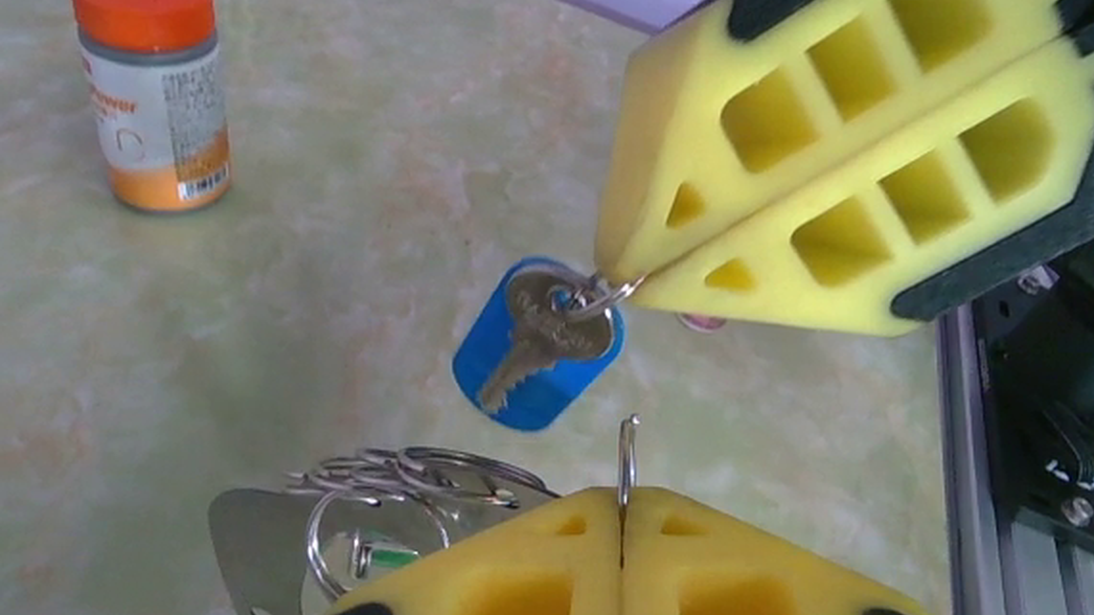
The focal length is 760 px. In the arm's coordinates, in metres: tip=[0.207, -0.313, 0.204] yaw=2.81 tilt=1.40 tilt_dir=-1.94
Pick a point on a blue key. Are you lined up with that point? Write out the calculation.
Blue key: at (543, 397)
Spot straight below the gripper: below the image
Gap right in the image ≈ -0.009 m
Gap up in the image ≈ 0.024 m
Image right, in the arm's axes = (cos(yaw), sin(yaw)) = (cos(2.81), sin(2.81)) = (-0.946, 0.326)
Image up, in the arm's axes = (-sin(yaw), cos(yaw)) = (-0.326, -0.946)
Move = gap right × image right + gap up × image up = -0.009 × (-0.946, 0.326) + 0.024 × (-0.326, -0.946) = (0.001, -0.026) m
Goal = tip + move = (0.207, -0.313) + (0.001, -0.026) = (0.208, -0.339) m
Length of the move = √(0.001² + (-0.026)²) = 0.026 m
Lined up (within 0.02 m)? 0.026 ≥ 0.02, so no
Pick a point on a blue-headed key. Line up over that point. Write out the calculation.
Blue-headed key: at (533, 349)
Spot straight below the gripper: below the image
Gap right in the image ≈ -0.014 m
Gap up in the image ≈ 0.024 m
Image right, in the arm's axes = (cos(yaw), sin(yaw)) = (cos(2.81), sin(2.81)) = (-0.946, 0.326)
Image up, in the arm's axes = (-sin(yaw), cos(yaw)) = (-0.326, -0.946)
Move = gap right × image right + gap up × image up = -0.014 × (-0.946, 0.326) + 0.024 × (-0.326, -0.946) = (0.005, -0.027) m
Goal = tip + move = (0.207, -0.313) + (0.005, -0.027) = (0.212, -0.340) m
Length of the move = √(0.005² + (-0.027)²) = 0.027 m
Lined up to begin with (within 0.02 m)? 0.027 ≥ 0.02, so no
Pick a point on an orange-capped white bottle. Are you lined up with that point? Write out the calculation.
Orange-capped white bottle: at (142, 10)
Spot straight below the gripper: below the image
Gap right in the image ≈ -0.181 m
Gap up in the image ≈ 0.232 m
Image right, in the arm's axes = (cos(yaw), sin(yaw)) = (cos(2.81), sin(2.81)) = (-0.946, 0.326)
Image up, in the arm's axes = (-sin(yaw), cos(yaw)) = (-0.326, -0.946)
Move = gap right × image right + gap up × image up = -0.181 × (-0.946, 0.326) + 0.232 × (-0.326, -0.946) = (0.096, -0.278) m
Goal = tip + move = (0.207, -0.313) + (0.096, -0.278) = (0.303, -0.591) m
Length of the move = √(0.096² + (-0.278)²) = 0.294 m
Lined up (within 0.02 m)? 0.294 ≥ 0.02, so no
